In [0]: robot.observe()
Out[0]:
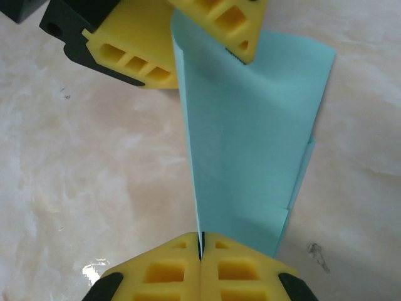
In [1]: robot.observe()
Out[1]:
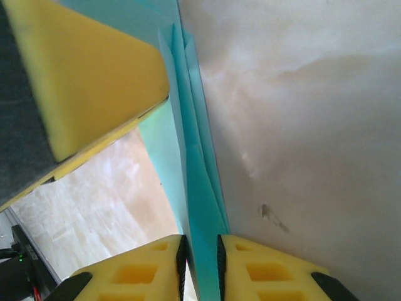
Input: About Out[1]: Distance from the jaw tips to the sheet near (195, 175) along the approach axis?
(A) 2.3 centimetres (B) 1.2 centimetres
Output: B
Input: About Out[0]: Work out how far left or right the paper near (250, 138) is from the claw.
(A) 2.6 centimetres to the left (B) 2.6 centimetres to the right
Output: B
